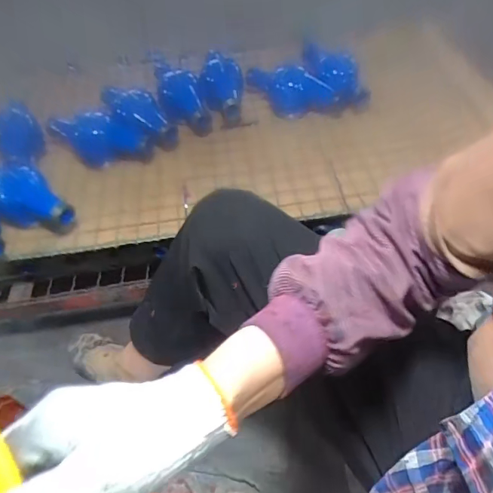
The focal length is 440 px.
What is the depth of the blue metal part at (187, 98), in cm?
99.4
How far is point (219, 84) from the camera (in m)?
0.86
